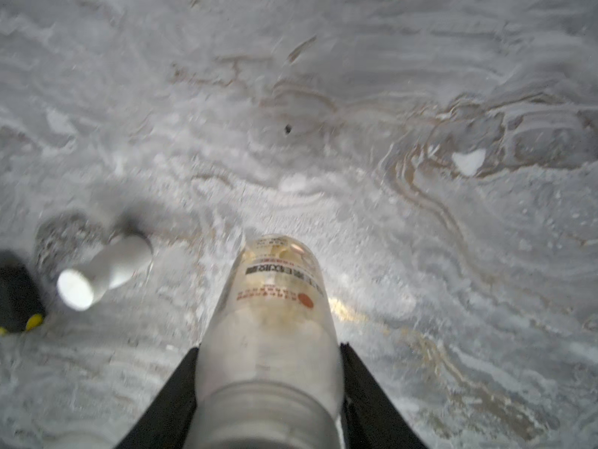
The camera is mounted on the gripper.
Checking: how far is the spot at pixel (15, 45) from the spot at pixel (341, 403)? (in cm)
36.1 centimetres
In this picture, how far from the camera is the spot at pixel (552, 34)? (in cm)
17.6 centimetres
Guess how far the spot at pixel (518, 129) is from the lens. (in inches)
7.5 inches
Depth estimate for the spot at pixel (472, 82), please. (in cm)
18.6 centimetres
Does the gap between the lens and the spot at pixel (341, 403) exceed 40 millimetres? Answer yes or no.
yes
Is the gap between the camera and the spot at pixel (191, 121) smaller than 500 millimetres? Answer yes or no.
yes
